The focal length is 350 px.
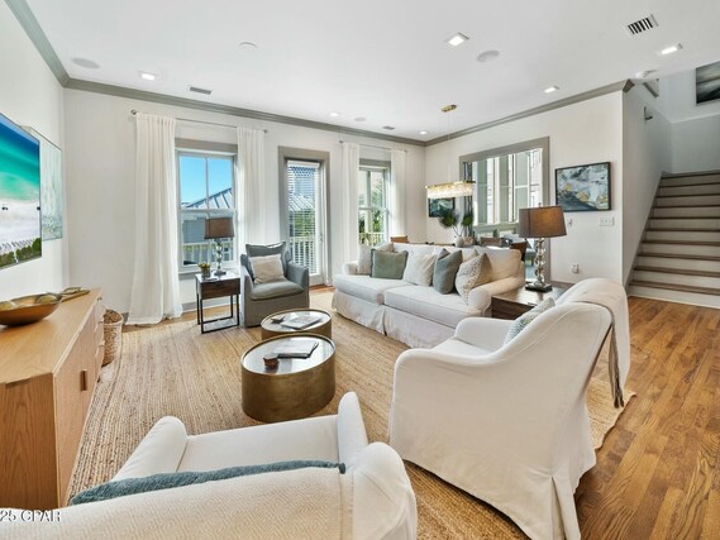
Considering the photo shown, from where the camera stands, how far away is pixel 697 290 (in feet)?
14.4

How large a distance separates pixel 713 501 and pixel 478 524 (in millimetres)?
1039

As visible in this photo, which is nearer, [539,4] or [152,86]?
[539,4]

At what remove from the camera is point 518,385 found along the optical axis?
1.31 metres

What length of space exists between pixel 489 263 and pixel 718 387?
1.80 meters

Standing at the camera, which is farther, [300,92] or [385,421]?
[300,92]

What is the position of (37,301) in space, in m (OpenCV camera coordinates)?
(-1.96, 0.19, 2.22)

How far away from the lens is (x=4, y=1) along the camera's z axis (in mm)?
2590

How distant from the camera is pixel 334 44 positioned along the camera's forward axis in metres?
3.40

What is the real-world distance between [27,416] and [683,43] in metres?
5.67

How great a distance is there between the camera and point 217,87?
4389mm

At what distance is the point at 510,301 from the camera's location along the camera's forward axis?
2.72 meters

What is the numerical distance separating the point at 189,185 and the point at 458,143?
4772mm

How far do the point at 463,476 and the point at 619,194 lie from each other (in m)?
4.67

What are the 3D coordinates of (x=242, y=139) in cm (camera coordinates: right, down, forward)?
(-168, -187, 509)

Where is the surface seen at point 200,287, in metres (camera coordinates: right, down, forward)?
(-1.74, 0.20, 3.91)

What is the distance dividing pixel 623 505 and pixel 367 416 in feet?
4.31

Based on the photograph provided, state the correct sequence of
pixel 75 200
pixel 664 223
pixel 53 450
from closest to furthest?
1. pixel 53 450
2. pixel 75 200
3. pixel 664 223

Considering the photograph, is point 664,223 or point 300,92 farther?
point 664,223

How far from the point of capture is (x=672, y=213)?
560 cm

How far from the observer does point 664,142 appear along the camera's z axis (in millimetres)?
6435

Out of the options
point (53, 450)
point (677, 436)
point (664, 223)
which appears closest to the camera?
point (53, 450)

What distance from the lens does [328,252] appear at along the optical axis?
6.14 meters
